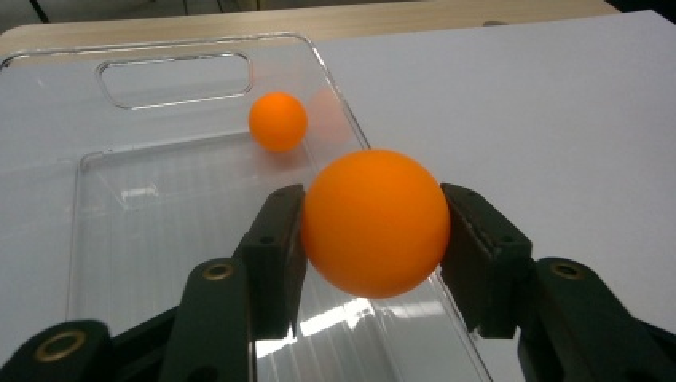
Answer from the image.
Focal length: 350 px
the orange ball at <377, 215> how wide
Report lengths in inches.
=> 1.4 inches
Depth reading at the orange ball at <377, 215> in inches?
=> 2.8 inches
